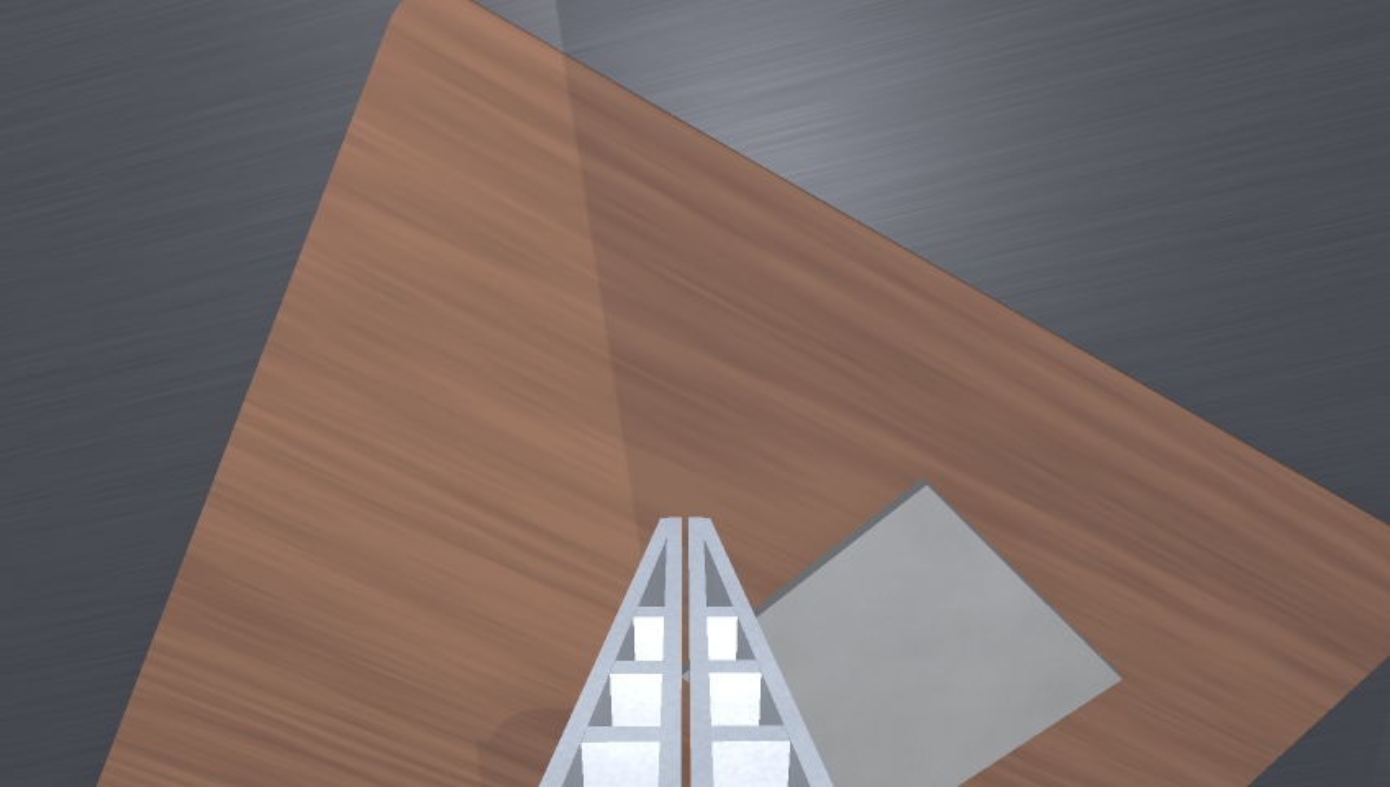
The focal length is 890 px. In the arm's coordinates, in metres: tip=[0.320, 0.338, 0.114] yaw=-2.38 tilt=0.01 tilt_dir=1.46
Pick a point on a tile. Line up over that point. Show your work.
Tile: at (923, 650)
Going straight down, the gripper lands at: (689, 335)
Offset right in the picture ≈ 0.074 m
Offset up in the picture ≈ -0.104 m
Picture right, in the arm's axes = (cos(yaw), sin(yaw)) = (cos(-2.38), sin(-2.38)) = (-0.724, -0.690)
Picture up, in the arm's axes = (-sin(yaw), cos(yaw)) = (0.690, -0.724)
Move = offset right × picture right + offset up × picture up = 0.074 × (-0.724, -0.690) + (-0.104) × (0.690, -0.724) = (-0.125, 0.024) m
Goal = tip + move = (0.320, 0.338) + (-0.125, 0.024) = (0.195, 0.362) m
Distance to move = √((-0.125)² + 0.024²) = 0.127 m
Already lined up (within 0.02 m)? 0.127 ≥ 0.02, so no
